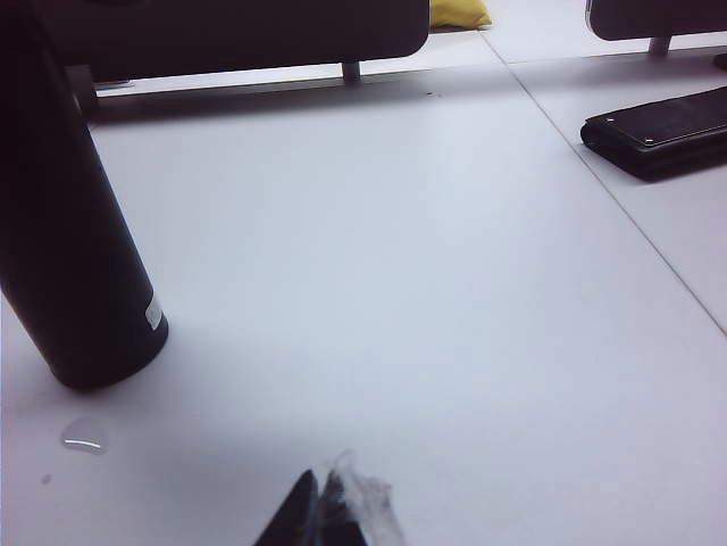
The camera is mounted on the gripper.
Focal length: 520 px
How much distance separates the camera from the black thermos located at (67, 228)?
Approx. 23 cm.
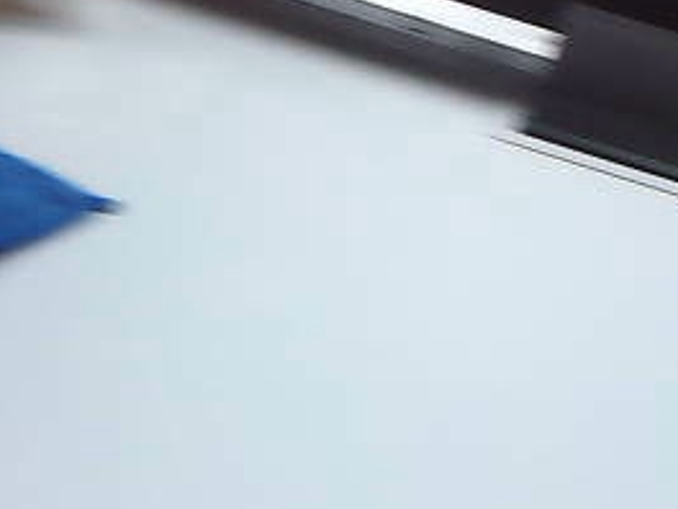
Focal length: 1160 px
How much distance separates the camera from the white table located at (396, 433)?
Approx. 39 cm.
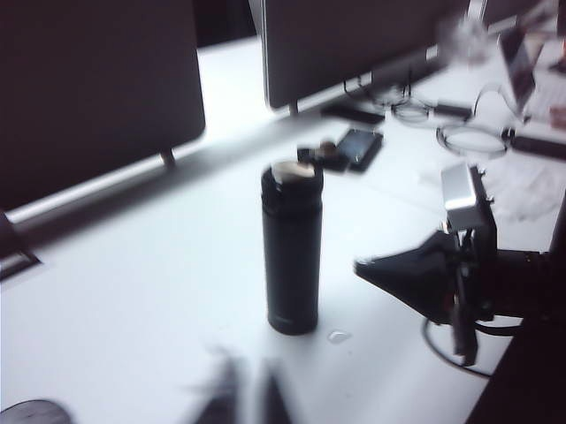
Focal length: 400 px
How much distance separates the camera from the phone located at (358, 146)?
Approx. 86 cm.
